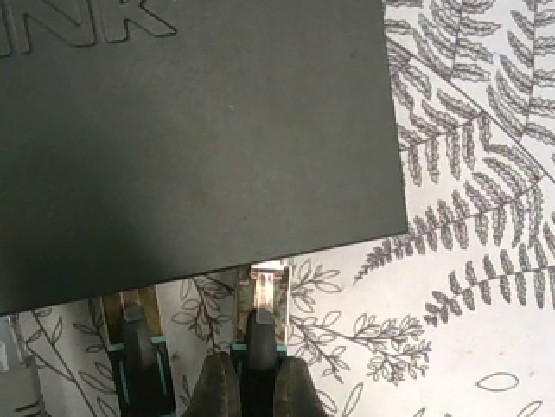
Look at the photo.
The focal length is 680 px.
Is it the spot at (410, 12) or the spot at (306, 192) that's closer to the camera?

the spot at (306, 192)

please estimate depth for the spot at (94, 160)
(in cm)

12.2 cm

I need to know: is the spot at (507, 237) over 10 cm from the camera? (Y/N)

Y

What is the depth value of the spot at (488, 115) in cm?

17.2 cm

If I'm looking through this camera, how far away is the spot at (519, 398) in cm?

18.0 cm

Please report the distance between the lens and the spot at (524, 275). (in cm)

17.8 cm

